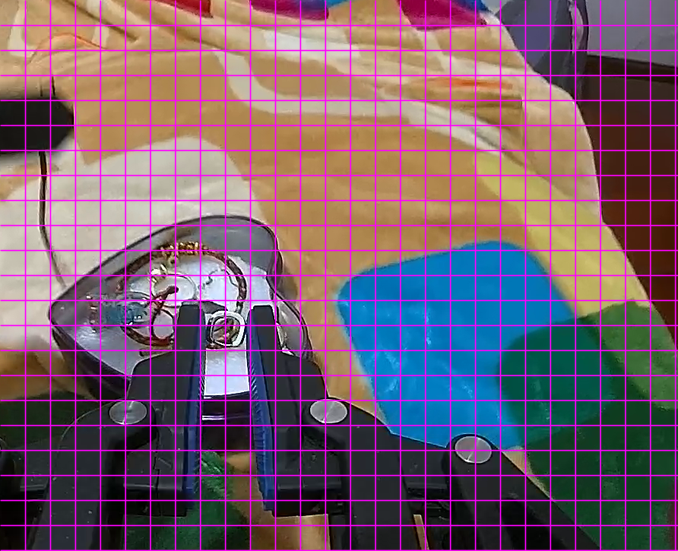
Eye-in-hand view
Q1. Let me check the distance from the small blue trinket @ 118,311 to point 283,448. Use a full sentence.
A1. distance from the small blue trinket @ 118,311 to point 283,448 is roughly 5.0 inches

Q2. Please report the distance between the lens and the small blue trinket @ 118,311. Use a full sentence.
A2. The range from the camera to the small blue trinket @ 118,311 is 6.9 inches.

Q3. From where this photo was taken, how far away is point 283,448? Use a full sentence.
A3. Point 283,448 lies at roughly 3.0 inches from the camera.

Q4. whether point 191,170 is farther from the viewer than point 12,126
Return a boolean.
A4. True

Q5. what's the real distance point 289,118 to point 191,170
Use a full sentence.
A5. The Euclidean distance from point 289,118 to point 191,170 measures 2.9 inches.

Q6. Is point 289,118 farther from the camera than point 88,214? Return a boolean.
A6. True

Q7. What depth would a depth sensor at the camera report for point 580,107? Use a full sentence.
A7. The camera sees point 580,107 at a depth of 48.1 inches.

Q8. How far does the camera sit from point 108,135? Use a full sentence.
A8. The distance from the camera to point 108,135 is 10.7 inches.

